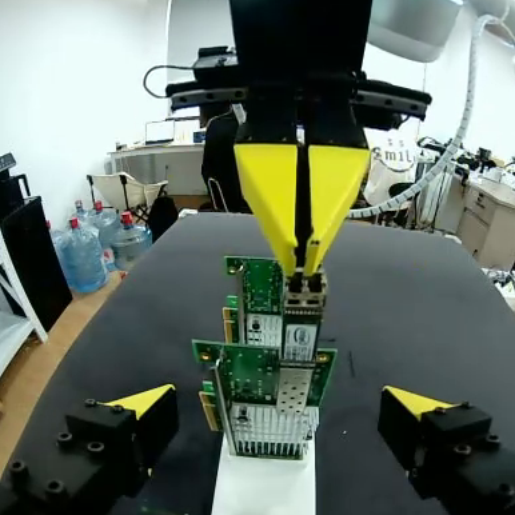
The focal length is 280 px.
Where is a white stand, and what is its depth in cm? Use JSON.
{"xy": [259, 494], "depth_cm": 17.8}
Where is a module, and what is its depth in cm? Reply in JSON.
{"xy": [262, 394], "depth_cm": 14.1}
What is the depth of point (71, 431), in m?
0.06
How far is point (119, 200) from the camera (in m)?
1.77
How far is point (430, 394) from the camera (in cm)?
26.2
